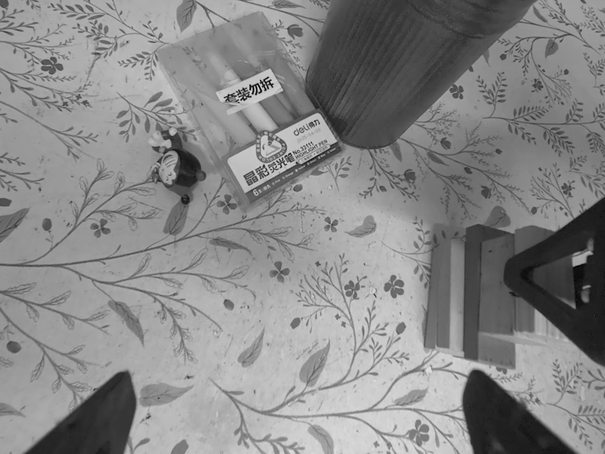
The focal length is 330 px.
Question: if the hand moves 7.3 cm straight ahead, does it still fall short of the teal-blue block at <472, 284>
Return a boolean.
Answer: True

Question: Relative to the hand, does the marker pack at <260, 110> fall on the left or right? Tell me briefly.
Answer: Left, as far as I can tell.

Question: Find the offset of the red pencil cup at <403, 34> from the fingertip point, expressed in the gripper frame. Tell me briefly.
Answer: 6.1 cm right, 8.3 cm up and 14.2 cm forward.

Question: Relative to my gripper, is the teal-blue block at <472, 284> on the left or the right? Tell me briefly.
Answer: Confirmed: right.

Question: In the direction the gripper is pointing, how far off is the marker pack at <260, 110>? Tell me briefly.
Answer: The marker pack at <260, 110> is 20.6 cm ahead.

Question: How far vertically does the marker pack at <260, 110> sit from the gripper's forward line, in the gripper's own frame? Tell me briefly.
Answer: Offset is 3.0 cm up.

